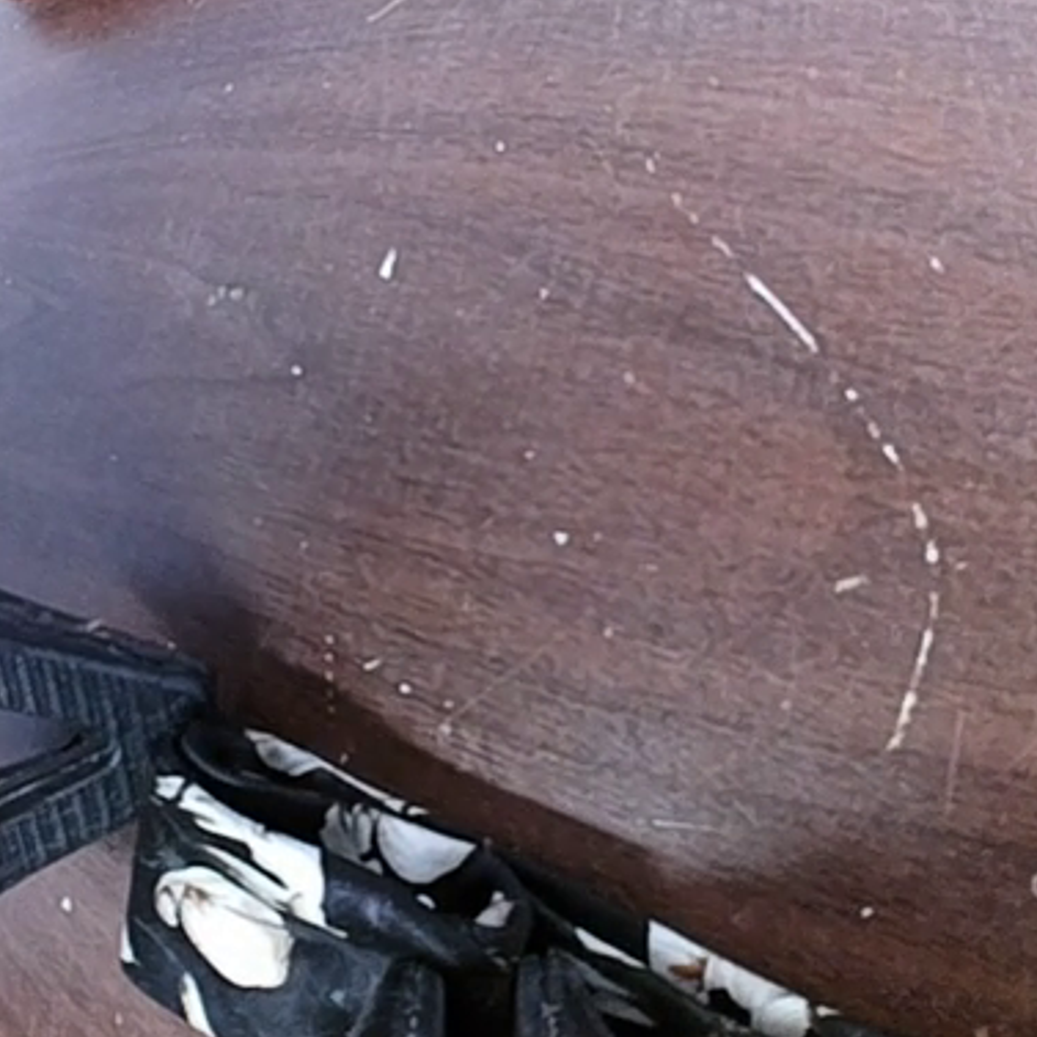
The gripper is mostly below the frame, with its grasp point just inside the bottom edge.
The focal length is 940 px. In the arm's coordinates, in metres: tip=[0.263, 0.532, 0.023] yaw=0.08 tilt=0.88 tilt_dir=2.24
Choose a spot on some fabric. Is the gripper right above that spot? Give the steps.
Fabric: at (468, 1010)
Going straight down, the gripper lands at: (481, 999)
Error right in the picture ≈ 0.003 m
Error up in the picture ≈ 0.001 m
Picture right, in the arm's axes = (cos(yaw), sin(yaw)) = (cos(0.08), sin(0.08)) = (0.997, 0.080)
Picture up, in the arm's axes = (-sin(yaw), cos(yaw)) = (-0.080, 0.997)
Move = error right × picture right + error up × picture up = 0.003 × (0.997, 0.080) + 0.001 × (-0.080, 0.997) = (0.003, 0.001) m
Target = tip + move = (0.263, 0.532) + (0.003, 0.001) = (0.266, 0.533) m
Distance to move = √(0.003² + 0.001²) = 0.003 m
Lined up (within 0.02 m)? 0.003 < 0.02, so yes
